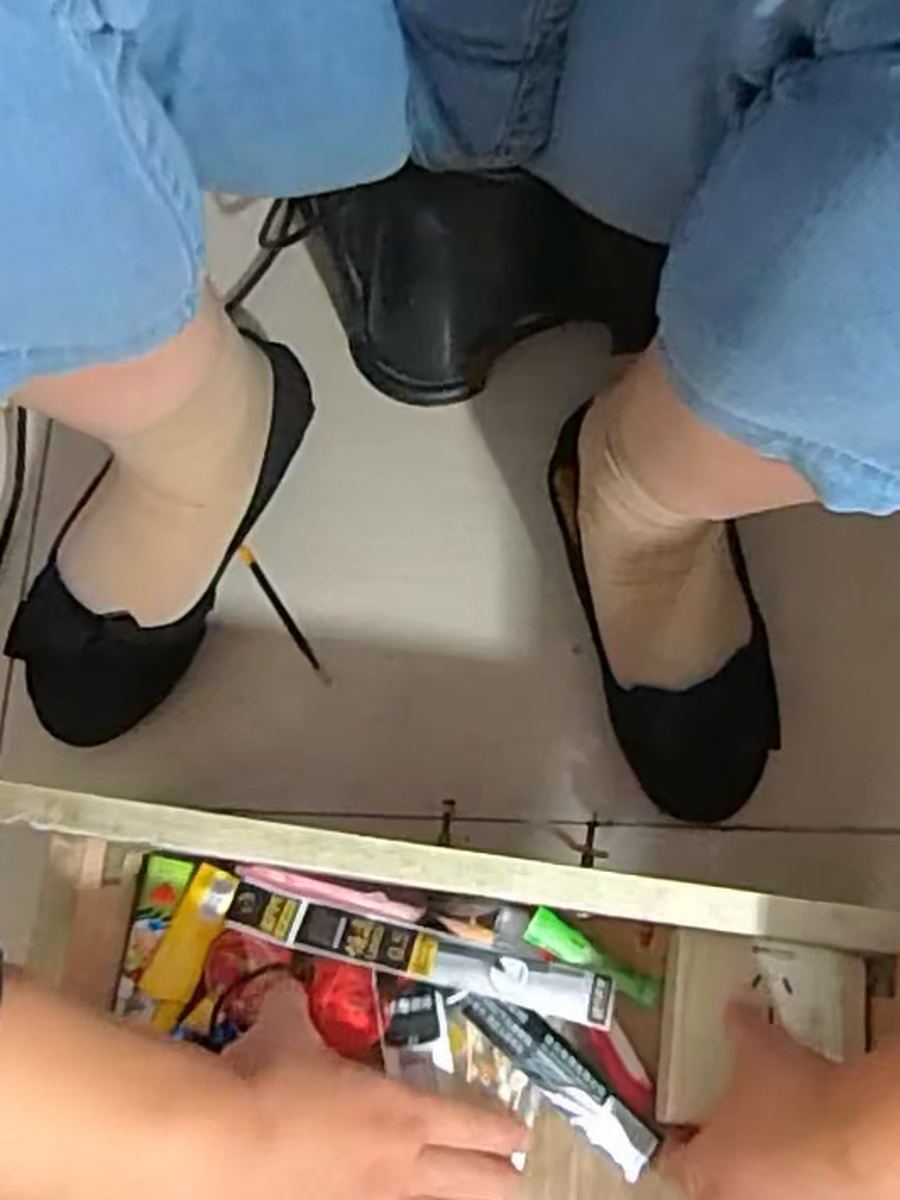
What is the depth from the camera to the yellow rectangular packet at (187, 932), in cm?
46.8
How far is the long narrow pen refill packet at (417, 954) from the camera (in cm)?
45.2
